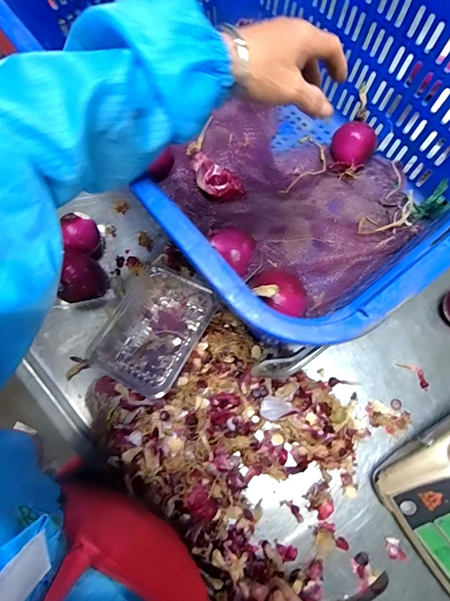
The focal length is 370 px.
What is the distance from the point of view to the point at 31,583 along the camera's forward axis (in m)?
0.189

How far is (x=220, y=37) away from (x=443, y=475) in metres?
0.530

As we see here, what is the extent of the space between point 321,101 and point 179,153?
1.123 ft

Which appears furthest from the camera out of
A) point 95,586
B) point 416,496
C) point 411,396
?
point 411,396

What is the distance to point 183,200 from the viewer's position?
62.0 cm

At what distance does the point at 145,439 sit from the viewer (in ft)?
1.678

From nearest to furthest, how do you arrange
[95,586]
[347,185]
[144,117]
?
1. [95,586]
2. [144,117]
3. [347,185]

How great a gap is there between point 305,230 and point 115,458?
16.88 inches

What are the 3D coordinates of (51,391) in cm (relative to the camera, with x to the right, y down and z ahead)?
(-25.5, 13.4, 55.1)

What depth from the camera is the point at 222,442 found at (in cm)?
52.1

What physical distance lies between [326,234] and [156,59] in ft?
1.344

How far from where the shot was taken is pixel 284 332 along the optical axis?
0.295m

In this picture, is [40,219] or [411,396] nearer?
[40,219]

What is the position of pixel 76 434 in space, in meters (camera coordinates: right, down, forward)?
(-0.215, 0.193, 0.543)

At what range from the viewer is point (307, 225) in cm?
58.3

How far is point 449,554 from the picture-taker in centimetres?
48.2

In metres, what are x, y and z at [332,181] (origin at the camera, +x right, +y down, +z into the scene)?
(0.179, -0.199, 0.628)

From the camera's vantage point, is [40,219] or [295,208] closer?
[40,219]

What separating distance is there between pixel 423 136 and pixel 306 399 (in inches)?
16.53

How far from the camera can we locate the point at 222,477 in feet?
1.676

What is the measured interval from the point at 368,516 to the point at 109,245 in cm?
56.8

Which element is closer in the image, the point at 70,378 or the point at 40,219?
the point at 40,219

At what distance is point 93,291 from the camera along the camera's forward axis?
1.838 feet
